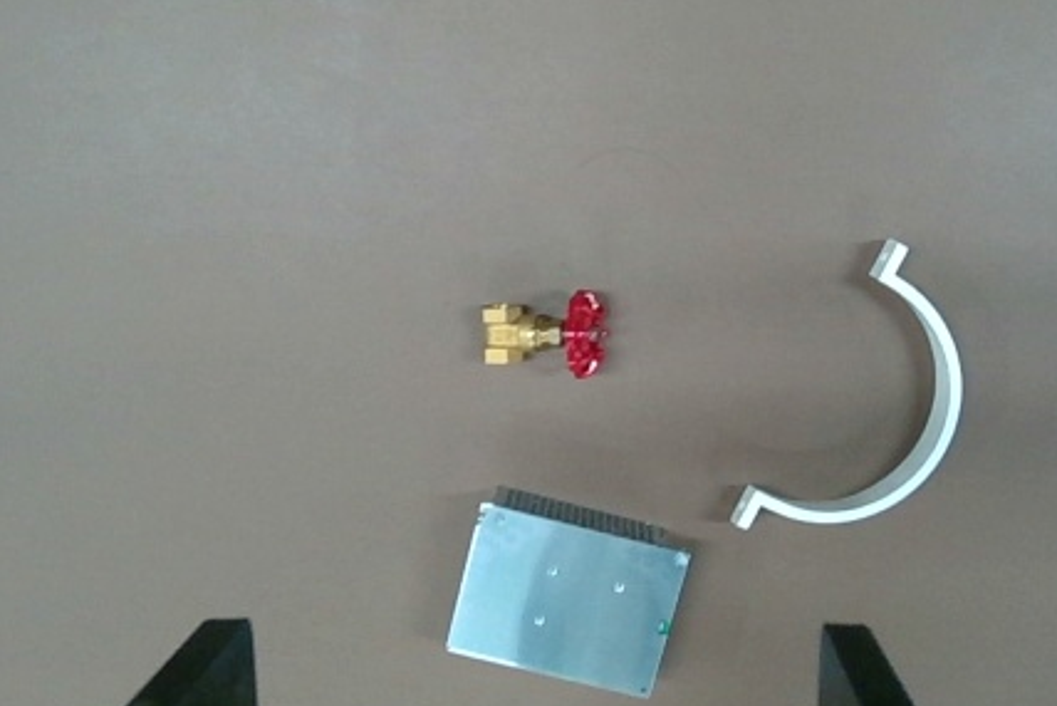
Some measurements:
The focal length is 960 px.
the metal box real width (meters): 0.128
